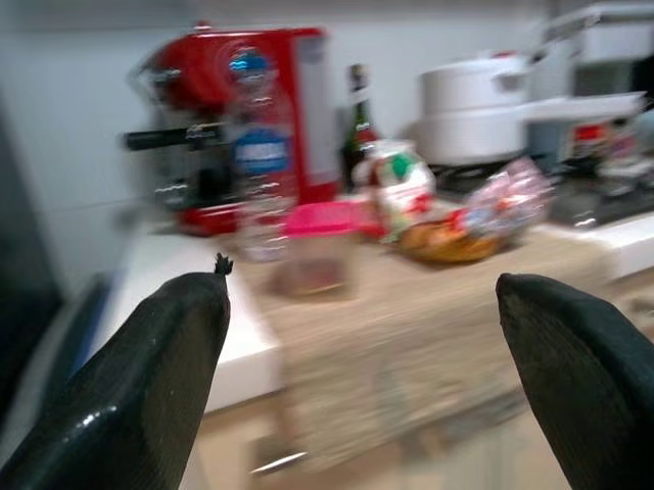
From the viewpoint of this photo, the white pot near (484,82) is 69.8 cm away.
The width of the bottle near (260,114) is 5.9 cm.
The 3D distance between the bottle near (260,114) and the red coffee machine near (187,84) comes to 18.8 cm.
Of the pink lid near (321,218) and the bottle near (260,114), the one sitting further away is the bottle.
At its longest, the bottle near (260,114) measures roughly 22.2 cm.
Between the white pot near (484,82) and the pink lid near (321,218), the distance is 50.5 cm.
